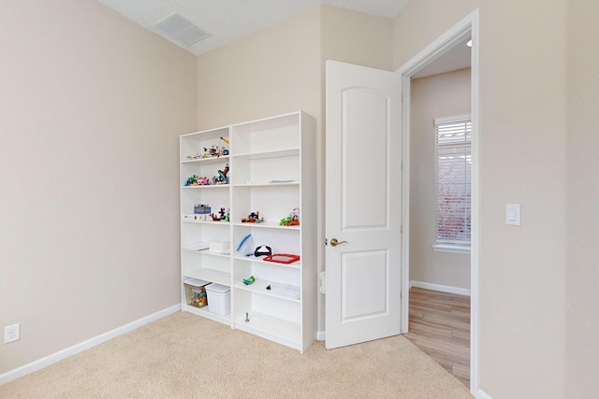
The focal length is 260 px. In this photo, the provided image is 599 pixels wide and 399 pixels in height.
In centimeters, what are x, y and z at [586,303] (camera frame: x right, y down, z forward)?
(117, 43, 104)

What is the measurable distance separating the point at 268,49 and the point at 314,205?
161cm

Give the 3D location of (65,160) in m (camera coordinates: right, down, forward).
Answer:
(-1.83, -0.31, 1.99)

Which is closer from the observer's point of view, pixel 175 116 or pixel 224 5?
pixel 224 5

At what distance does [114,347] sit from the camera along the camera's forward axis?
2129 mm

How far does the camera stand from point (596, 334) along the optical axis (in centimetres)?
101

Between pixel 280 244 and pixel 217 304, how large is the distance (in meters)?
0.89

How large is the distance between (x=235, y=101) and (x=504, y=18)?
7.44 ft

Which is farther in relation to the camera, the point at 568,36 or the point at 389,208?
the point at 389,208

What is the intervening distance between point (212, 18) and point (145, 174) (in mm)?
1618

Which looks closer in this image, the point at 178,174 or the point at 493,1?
the point at 493,1

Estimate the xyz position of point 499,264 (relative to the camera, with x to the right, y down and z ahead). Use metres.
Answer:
(1.10, 0.36, 1.41)

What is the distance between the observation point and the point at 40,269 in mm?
1868

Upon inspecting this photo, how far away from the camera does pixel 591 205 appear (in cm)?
103

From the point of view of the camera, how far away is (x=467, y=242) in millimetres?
3205

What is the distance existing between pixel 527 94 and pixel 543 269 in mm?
856

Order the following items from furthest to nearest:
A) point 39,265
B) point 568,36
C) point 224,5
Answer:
point 224,5, point 39,265, point 568,36

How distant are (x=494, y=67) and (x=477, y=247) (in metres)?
1.03

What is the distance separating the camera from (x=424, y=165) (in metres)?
3.42

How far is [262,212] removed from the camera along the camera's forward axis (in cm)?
256

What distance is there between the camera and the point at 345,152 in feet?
6.78

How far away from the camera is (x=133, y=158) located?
8.00ft

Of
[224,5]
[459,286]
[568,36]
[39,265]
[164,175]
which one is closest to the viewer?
[568,36]
